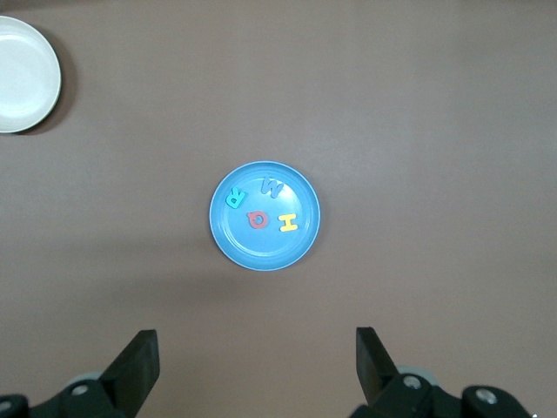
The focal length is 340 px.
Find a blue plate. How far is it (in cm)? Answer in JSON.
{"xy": [264, 216], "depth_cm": 61.9}
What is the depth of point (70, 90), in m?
0.608
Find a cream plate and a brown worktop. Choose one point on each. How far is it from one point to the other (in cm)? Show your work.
Cream plate: pixel (26, 74), depth ≈ 60.1 cm
Brown worktop: pixel (434, 131), depth ≈ 62.3 cm
Offset across the image ≈ 75.1 cm
Depth offset = 62.3 − 60.1 = 2.2 cm
Straight-line distance = √(offset across the image² + depth offset²) = √(75.1² + 2.2²) = 75.1 cm
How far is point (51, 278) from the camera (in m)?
0.627
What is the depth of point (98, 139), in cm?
61.4
